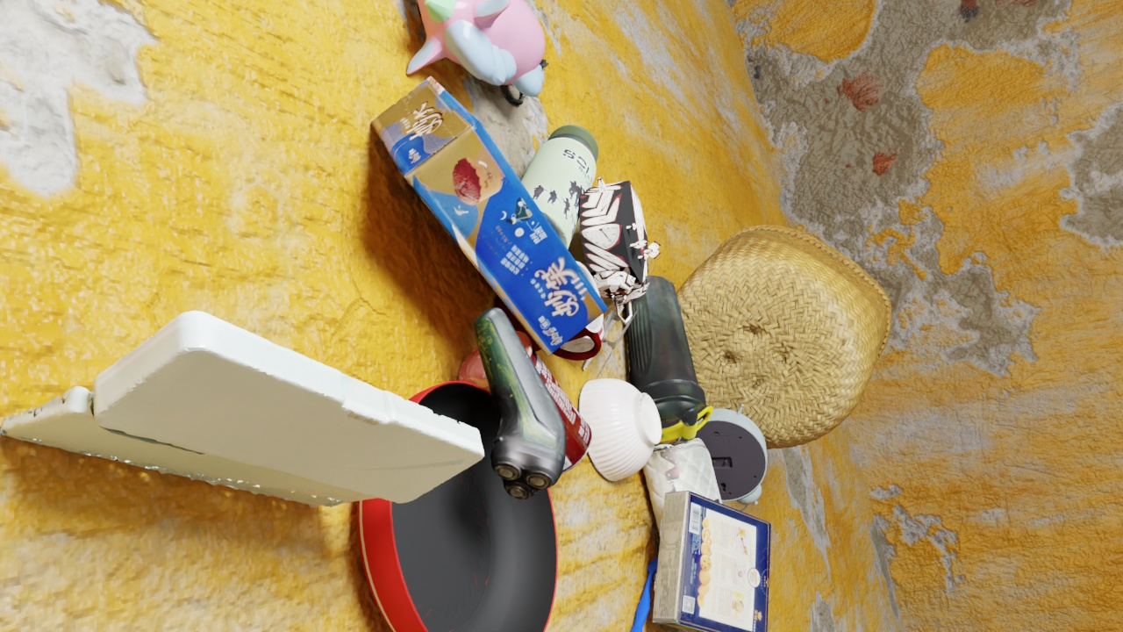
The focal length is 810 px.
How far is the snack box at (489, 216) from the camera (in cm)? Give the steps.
Edge pixels: (403, 97), (580, 335)
Actual span across the view ≈ 25.1 cm
Span in pixels = √((580 - 403)² + (335 - 97)²) = 297 px
Depth = focal length × actual span / span in pixels = 810 × 25.1 / 297 = 68.5 cm
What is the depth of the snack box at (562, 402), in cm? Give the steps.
Edge pixels: (471, 351), (586, 451)
Actual span across the view ≈ 13.5 cm
Span in pixels = √((586 - 471)² + (451 - 351)²) = 152 px
Depth = focal length × actual span / span in pixels = 810 × 13.5 / 152 = 71.9 cm
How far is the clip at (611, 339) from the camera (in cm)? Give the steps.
Edge pixels: (630, 302), (585, 371)
Actual span across the view ≈ 9.5 cm
Span in pixels = √((630 - 585)² + (371 - 302)²) = 82 px
Depth = focal length × actual span / span in pixels = 810 × 9.5 / 82 = 93.8 cm
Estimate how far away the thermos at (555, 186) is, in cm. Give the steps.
Edge pixels: (589, 131), (553, 228)
Actual span across the view ≈ 11.5 cm
Span in pixels = √((589 - 553)² + (228 - 131)²) = 103 px
Depth = focal length × actual span / span in pixels = 810 × 11.5 / 103 = 90.4 cm
